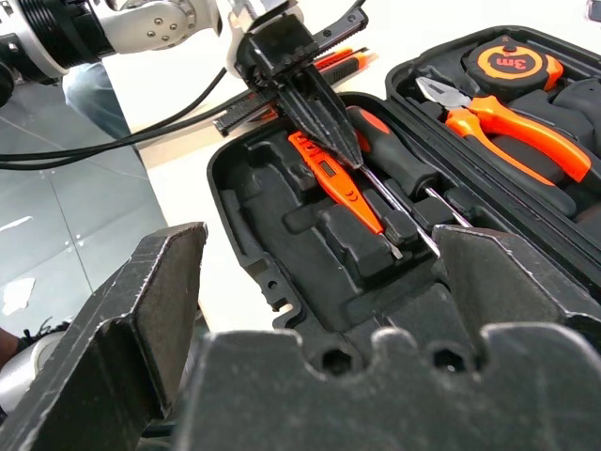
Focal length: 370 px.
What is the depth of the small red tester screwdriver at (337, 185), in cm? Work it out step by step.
True span ≈ 1.8 cm
Endpoints: (327, 193), (349, 177)
Span in the image = √((349 - 327)² + (193 - 177)²) = 27 px
Depth = focal length × true span / span in the image = 370 × 1.8 / 27 = 24.7 cm
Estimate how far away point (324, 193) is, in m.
0.254
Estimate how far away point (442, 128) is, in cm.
24.8
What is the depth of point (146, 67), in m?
0.418
